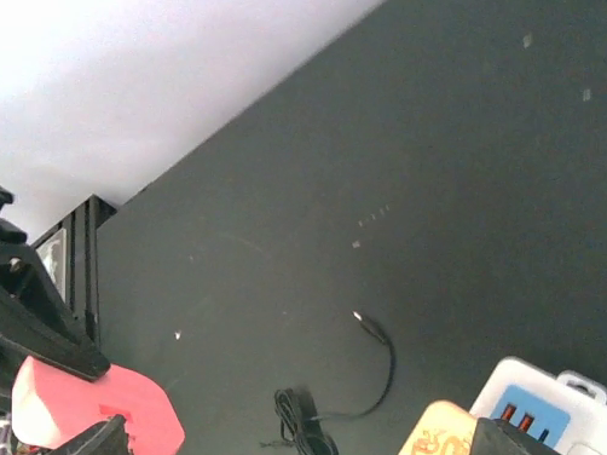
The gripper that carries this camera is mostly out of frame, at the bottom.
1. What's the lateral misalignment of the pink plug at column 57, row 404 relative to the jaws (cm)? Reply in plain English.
8.7 centimeters left, roughly.
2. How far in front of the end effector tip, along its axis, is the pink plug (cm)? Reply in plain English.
Close to 5.9 centimeters.
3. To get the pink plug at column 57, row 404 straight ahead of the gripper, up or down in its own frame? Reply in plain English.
It's down in the gripper's frame.
